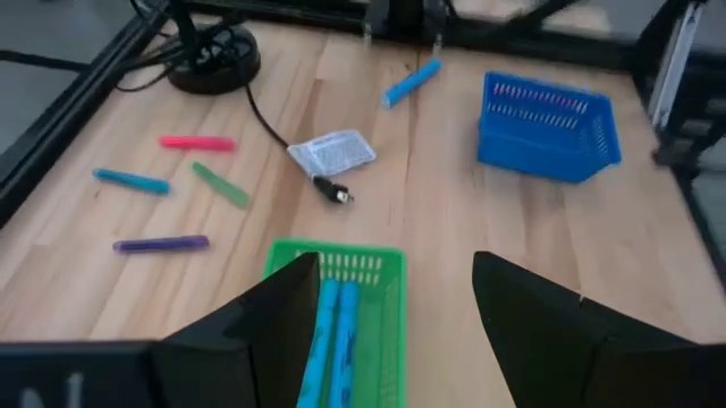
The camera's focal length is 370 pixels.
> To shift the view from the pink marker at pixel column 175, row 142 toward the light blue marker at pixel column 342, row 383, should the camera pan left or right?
right
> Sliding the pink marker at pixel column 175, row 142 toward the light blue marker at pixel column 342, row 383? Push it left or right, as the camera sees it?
right
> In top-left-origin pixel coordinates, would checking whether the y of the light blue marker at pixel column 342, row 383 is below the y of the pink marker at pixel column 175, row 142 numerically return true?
no
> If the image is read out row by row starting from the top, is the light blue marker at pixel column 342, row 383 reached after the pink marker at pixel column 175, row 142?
yes
